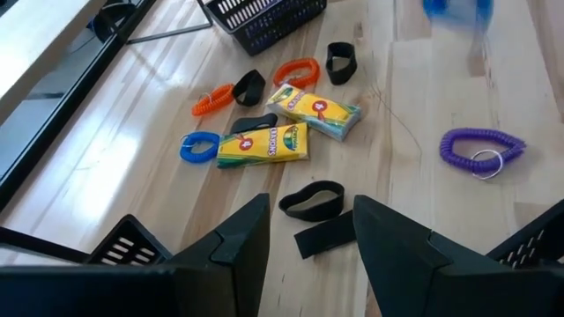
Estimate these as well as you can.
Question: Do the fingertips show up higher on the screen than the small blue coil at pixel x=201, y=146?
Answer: No.

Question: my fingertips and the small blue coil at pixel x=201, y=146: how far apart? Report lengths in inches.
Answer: About 9.8 inches.

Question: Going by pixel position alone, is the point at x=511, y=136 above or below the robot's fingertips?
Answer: Above.

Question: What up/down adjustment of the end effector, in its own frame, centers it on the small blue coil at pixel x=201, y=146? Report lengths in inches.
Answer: Down 1.7 inches.

